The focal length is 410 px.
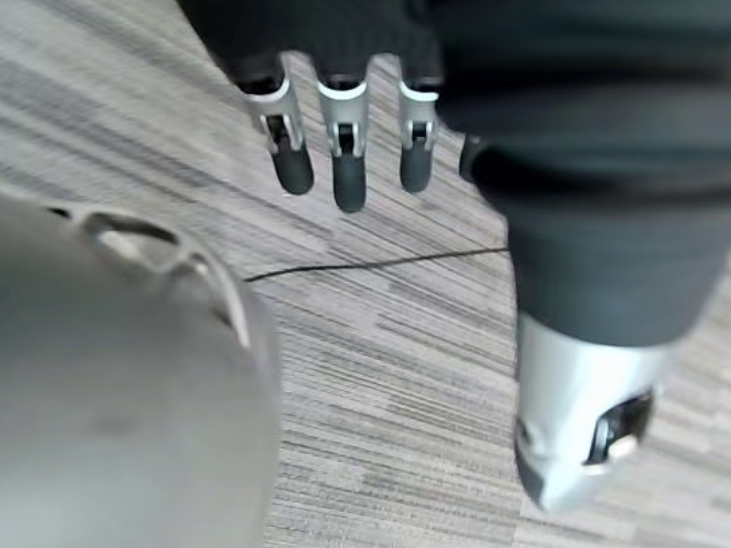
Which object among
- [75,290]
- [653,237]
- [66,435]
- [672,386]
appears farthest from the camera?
[672,386]

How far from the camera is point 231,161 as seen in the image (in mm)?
542

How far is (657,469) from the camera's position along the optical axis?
75.0cm

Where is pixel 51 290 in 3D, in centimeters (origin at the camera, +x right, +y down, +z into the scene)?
(-9.4, 0.5, 12.8)

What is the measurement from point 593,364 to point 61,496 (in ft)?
0.476

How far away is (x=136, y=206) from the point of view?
0.518 metres

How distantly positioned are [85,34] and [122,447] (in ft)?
1.942

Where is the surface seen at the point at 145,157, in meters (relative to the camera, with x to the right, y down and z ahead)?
(-0.272, -0.145, 0.525)

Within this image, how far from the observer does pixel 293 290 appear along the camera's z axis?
21.43 inches

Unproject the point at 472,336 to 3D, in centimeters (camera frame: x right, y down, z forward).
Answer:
(17.1, 9.9, 63.7)

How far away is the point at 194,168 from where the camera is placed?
53.8 centimetres

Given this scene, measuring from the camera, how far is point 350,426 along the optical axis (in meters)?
0.564

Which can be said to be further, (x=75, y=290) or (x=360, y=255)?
(x=360, y=255)

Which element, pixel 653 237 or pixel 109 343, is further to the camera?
pixel 109 343

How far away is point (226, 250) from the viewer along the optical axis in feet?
1.727

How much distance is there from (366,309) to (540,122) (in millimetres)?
533

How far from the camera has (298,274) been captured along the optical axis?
0.548 meters

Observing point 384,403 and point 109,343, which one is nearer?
point 109,343

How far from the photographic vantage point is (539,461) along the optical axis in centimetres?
14.6

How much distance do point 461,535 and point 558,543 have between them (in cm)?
19.7

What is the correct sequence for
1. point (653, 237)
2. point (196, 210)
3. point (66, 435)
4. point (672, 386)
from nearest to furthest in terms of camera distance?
point (653, 237) → point (66, 435) → point (196, 210) → point (672, 386)

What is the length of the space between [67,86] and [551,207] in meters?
0.627

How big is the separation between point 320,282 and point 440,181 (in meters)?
0.249
